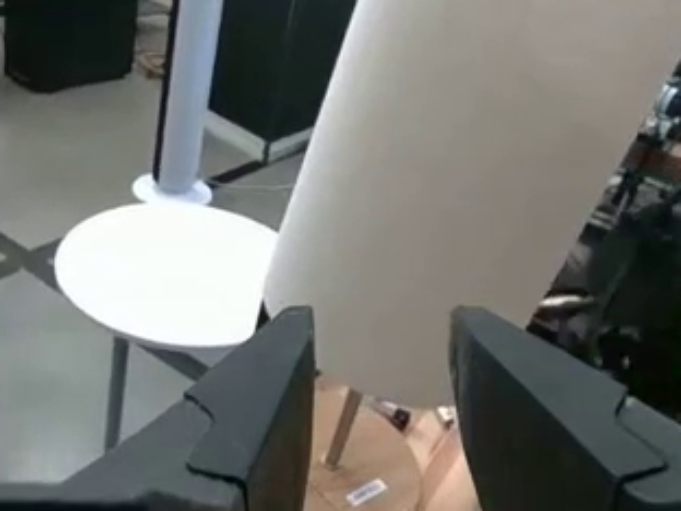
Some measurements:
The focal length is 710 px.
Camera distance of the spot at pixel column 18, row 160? Approx. 267 cm.
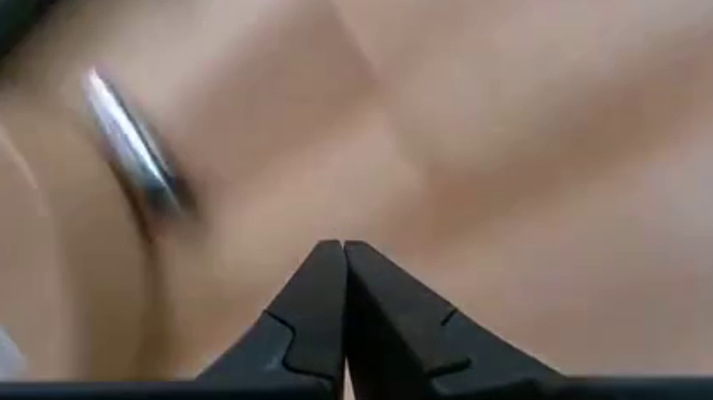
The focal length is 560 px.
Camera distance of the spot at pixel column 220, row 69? Approx. 17 cm.
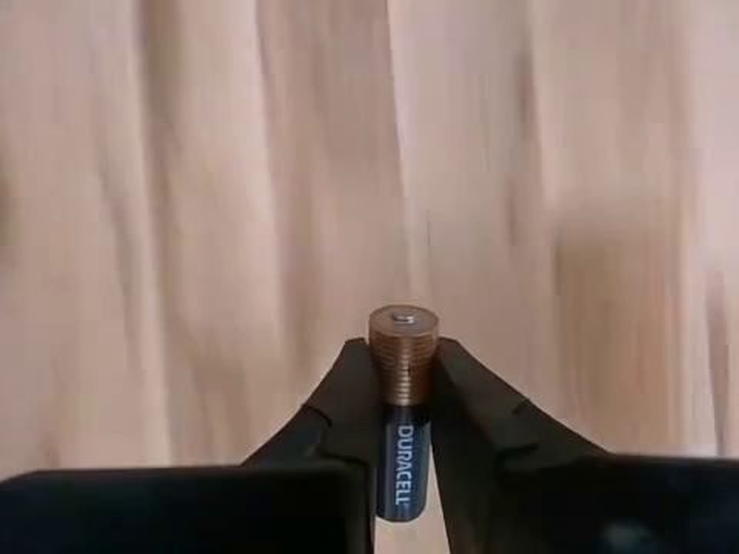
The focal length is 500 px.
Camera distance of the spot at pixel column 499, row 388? Approx. 8 cm.
